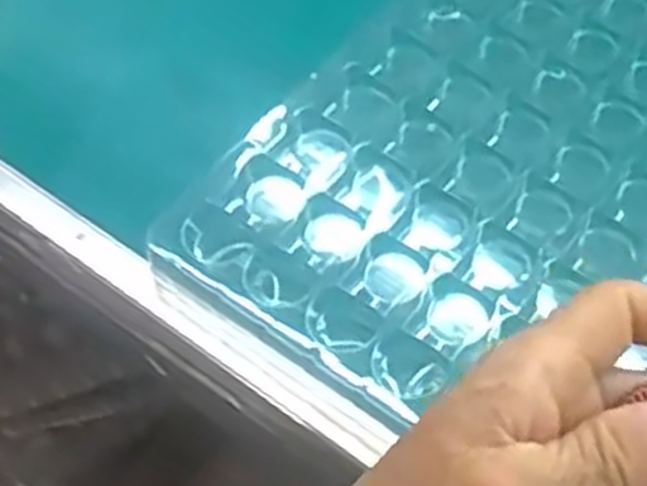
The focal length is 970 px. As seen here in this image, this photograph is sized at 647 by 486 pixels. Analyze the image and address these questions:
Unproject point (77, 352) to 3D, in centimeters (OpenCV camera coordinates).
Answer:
(-21.2, 9.6, 87.3)

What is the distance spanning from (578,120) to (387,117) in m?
0.092

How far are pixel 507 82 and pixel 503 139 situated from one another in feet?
0.123

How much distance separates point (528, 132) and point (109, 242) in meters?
0.199

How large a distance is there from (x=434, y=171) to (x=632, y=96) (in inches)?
4.38

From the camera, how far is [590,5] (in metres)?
0.499

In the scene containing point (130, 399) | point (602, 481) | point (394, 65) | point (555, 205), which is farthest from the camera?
point (130, 399)

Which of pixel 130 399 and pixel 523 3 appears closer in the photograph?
pixel 523 3

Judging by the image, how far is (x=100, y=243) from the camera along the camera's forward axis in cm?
44.7

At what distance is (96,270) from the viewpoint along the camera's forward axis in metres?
0.439

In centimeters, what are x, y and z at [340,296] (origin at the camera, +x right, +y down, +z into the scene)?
(0.8, 2.3, 41.0)

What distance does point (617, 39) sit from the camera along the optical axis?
0.487 meters

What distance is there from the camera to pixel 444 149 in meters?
0.447

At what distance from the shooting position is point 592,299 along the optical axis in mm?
261

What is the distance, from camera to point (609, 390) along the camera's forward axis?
0.859 ft

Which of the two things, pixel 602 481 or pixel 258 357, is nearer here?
pixel 602 481

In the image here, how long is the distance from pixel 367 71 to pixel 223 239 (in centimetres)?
11.0

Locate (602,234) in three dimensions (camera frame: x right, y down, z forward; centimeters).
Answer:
(12.4, -0.4, 42.2)

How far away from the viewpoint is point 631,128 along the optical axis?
45.3cm

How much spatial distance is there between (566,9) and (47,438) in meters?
0.636

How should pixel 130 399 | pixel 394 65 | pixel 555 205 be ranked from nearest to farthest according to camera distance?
pixel 555 205, pixel 394 65, pixel 130 399

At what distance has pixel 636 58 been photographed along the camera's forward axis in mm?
478
